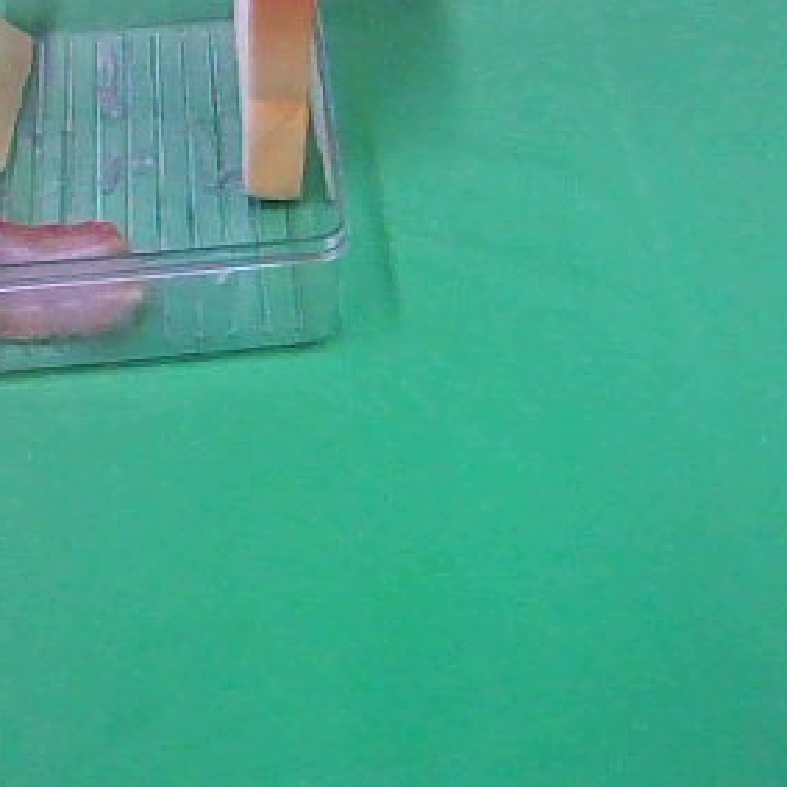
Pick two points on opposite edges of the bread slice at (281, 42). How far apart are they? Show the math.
Real size ~ 2.3 cm
Endpoints: (238, 40), (313, 44)
Apparent size = sqrt((313 - 238)**2 + (44 - 40)**2) = 75 px
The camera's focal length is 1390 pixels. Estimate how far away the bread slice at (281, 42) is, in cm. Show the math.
Depth = focal length * real size / apparent size = 1390 * 2.3 / 75 = 42.6 cm
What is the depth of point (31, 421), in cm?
42.8
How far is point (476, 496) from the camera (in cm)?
40.7
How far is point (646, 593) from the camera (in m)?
0.386
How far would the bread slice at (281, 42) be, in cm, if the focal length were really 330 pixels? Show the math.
Depth = focal length * real size / apparent size = 330 * 2.3 / 75 = 10.1 cm
